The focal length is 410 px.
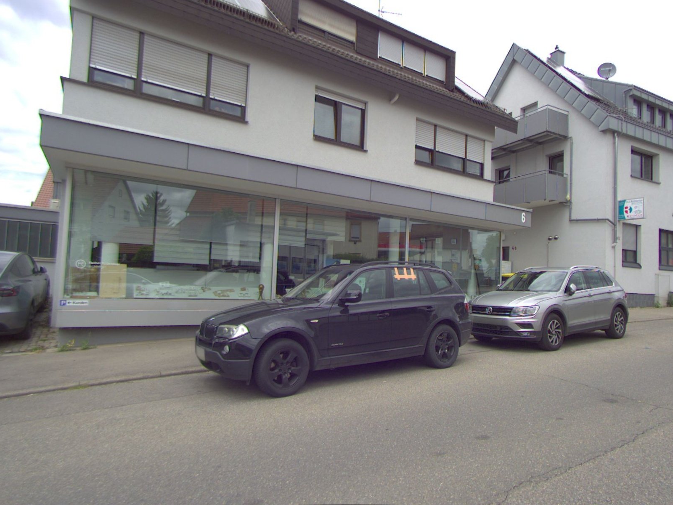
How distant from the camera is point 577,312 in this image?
851 cm

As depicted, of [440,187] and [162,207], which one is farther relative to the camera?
[440,187]

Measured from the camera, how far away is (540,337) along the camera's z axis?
7848 mm

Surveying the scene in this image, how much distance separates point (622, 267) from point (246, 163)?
1652 cm

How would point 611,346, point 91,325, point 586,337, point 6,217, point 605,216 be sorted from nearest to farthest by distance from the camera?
point 611,346 < point 91,325 < point 586,337 < point 6,217 < point 605,216

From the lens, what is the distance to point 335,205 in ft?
36.3

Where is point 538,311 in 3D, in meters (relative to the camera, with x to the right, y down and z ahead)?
(3.87, 1.07, 7.76)

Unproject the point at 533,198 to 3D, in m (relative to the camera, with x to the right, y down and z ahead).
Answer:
(9.05, -2.37, 18.64)

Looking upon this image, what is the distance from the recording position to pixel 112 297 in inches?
323

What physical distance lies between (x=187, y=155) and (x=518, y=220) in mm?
10163

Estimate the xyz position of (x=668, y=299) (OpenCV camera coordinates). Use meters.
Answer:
(14.88, 2.01, 18.02)

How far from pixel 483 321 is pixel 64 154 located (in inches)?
332

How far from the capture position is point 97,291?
390 inches

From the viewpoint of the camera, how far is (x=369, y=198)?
33.8 feet

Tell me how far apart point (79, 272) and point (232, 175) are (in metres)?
4.27

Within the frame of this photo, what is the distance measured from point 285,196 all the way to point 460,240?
6518mm

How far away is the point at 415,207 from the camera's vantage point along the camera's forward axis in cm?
1120

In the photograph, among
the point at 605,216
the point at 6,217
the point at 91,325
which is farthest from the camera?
the point at 605,216

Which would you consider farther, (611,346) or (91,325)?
(91,325)

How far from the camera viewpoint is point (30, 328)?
9062 mm

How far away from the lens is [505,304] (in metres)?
8.01

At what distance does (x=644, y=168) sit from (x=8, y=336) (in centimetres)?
2398

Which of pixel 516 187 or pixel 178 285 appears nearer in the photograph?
pixel 178 285
